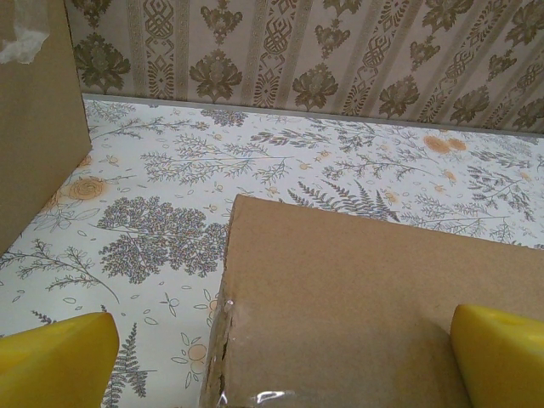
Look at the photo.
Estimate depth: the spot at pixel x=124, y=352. 22.4 cm
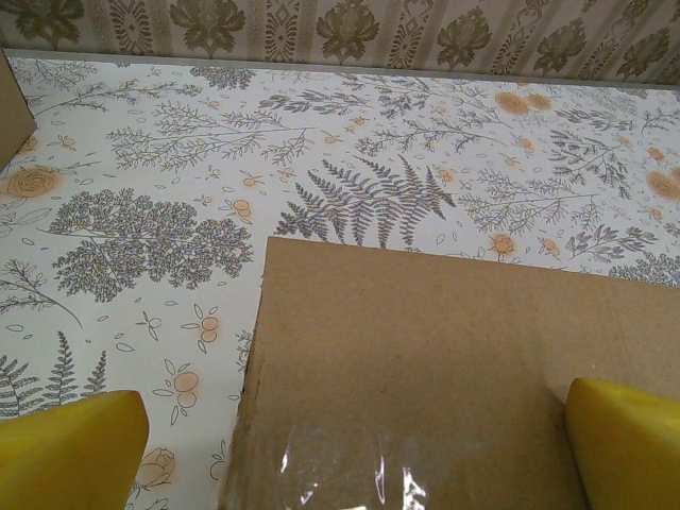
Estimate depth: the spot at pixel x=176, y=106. 35.5 cm
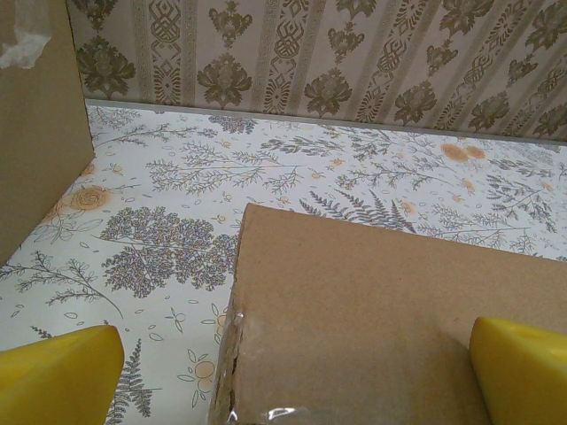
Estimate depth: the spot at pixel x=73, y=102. 27.7 cm
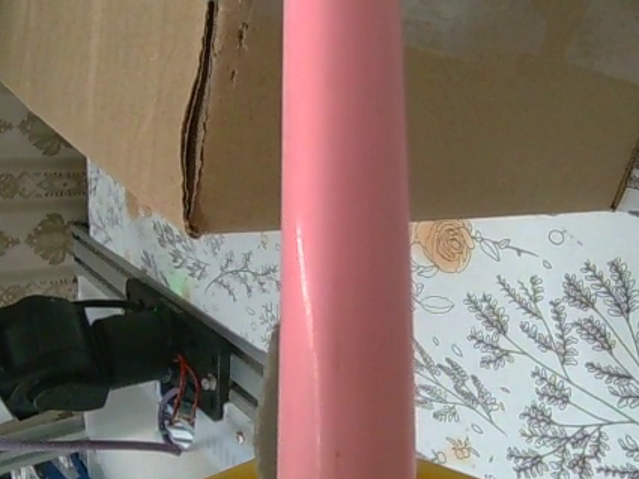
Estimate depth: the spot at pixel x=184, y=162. 10.7 cm
